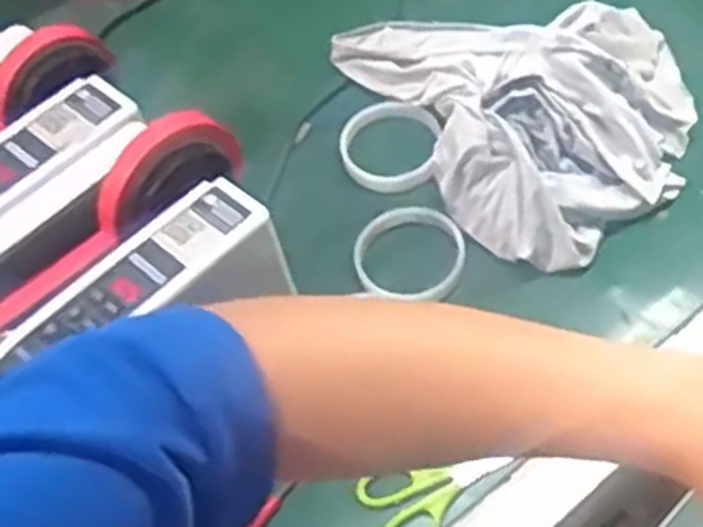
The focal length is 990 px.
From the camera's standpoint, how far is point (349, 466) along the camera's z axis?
358 millimetres

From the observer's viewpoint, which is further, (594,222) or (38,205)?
(594,222)

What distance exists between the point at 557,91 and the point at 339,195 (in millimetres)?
192

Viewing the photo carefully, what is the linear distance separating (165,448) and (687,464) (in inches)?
6.72

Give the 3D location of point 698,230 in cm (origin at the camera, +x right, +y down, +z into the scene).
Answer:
(27.2, -2.7, 74.7)

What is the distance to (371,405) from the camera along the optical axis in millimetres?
347

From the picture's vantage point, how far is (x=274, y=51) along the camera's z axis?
1.013 m

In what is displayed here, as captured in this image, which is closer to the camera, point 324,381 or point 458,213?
point 324,381

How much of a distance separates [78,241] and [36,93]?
11.6 centimetres

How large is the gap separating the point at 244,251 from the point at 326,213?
176mm

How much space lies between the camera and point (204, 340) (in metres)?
0.347

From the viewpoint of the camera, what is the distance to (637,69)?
32.32 inches

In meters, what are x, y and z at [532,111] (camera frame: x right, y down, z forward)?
(0.137, -0.115, 0.739)

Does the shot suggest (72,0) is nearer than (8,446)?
No

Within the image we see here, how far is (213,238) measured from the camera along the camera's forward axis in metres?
0.619

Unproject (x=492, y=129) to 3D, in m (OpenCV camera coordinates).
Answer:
(0.104, -0.099, 0.721)

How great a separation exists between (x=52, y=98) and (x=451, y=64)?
0.321m

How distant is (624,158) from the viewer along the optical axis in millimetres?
749

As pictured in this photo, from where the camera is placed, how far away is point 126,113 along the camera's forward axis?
0.681 meters

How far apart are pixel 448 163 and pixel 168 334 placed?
43.8 centimetres

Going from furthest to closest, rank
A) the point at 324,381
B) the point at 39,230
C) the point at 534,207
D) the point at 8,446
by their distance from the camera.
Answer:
1. the point at 534,207
2. the point at 39,230
3. the point at 324,381
4. the point at 8,446

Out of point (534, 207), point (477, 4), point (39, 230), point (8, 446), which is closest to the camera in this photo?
point (8, 446)

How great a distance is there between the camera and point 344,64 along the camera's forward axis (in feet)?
2.866
